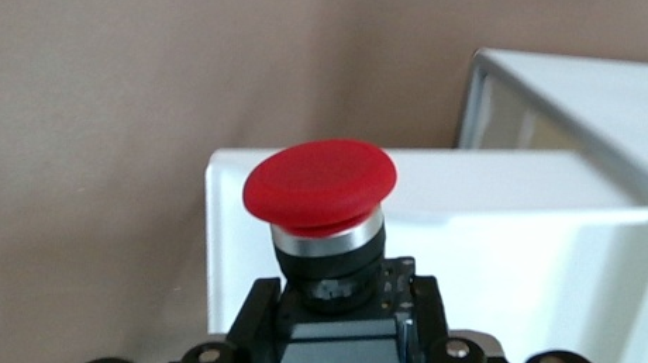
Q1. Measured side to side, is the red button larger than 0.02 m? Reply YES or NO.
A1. YES

